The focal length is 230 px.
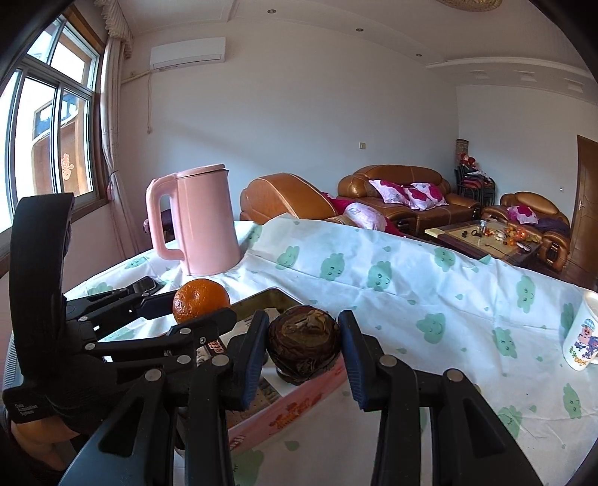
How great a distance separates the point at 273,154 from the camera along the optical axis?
2.302 m

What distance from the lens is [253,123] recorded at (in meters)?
2.084

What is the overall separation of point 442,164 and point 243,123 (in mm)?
3339

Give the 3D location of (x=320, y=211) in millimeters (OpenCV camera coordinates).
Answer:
(103, -262, 1275)

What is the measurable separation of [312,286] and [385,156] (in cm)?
306.4

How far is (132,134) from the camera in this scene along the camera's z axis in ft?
5.179

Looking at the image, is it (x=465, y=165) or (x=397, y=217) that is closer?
(x=397, y=217)

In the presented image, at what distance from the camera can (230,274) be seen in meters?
0.429

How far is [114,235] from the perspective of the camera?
5.050 ft

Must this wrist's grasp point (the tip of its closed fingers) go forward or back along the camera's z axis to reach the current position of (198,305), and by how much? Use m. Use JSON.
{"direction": "forward", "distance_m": 0.021}

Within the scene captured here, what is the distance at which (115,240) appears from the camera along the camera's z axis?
1557 mm

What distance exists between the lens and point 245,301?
28.7cm

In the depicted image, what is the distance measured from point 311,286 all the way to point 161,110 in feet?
7.962

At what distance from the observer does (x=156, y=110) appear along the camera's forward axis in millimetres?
1598

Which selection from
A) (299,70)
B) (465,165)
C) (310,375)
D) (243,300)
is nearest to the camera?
(310,375)

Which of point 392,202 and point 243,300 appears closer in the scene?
point 243,300

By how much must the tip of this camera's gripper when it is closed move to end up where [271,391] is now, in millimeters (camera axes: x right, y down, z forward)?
(-32, 101, 78)

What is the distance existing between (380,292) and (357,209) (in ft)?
3.860

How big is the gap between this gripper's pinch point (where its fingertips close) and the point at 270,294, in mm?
187

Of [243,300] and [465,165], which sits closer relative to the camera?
[243,300]

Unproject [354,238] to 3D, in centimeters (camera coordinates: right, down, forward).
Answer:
(10.3, -3.7, 44.3)

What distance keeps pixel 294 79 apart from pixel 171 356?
284.3cm

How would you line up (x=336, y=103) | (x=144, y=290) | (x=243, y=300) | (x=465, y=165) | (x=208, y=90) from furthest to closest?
1. (x=465, y=165)
2. (x=336, y=103)
3. (x=208, y=90)
4. (x=144, y=290)
5. (x=243, y=300)

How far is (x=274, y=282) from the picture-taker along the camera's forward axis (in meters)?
0.387

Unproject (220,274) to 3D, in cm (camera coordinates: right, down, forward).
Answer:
(-16.0, 3.4, 43.4)

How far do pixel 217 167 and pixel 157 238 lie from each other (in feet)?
0.579

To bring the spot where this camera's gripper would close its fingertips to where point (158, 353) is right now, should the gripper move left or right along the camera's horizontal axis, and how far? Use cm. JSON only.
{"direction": "left", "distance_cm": 7.8}
